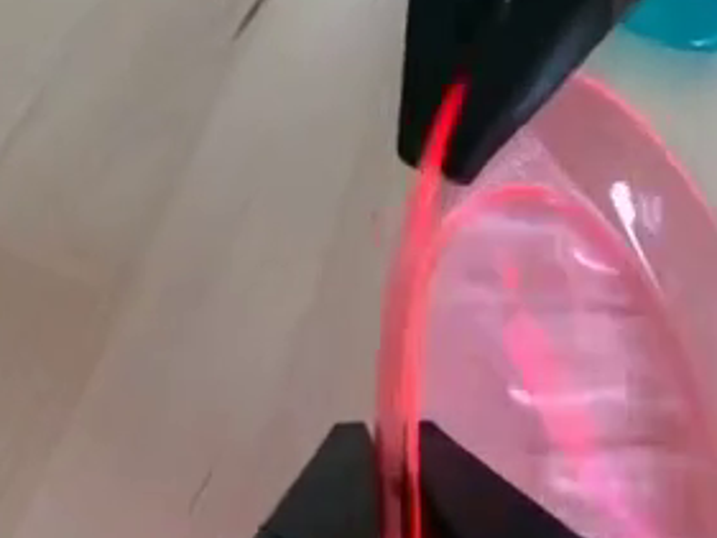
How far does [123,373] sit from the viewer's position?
195 millimetres

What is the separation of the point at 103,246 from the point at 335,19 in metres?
0.134

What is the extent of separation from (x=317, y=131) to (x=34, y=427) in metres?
0.137

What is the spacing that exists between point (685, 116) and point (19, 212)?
0.284 meters

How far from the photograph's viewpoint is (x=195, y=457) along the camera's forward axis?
19.2 cm

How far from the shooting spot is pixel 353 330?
0.240m

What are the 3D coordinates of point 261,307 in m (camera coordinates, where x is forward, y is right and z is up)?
(0.228, -0.027, -0.011)

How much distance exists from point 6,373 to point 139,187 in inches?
2.75

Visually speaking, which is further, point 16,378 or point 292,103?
point 292,103

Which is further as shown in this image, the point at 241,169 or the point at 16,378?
the point at 241,169

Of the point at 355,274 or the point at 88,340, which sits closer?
the point at 88,340

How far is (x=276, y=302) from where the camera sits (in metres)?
0.232

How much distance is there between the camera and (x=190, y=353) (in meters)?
0.207

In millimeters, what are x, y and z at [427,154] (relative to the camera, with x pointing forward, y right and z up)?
(137, 11, 18)

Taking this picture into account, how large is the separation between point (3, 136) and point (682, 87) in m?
0.291

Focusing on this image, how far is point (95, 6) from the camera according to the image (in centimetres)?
25.4

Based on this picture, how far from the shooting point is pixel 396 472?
9.0 centimetres

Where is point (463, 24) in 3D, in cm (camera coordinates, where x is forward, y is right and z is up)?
(13.6, 1.6, 3.8)

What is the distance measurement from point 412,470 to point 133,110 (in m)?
0.182

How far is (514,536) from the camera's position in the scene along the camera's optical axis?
2.87 inches

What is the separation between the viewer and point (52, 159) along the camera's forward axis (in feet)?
0.724
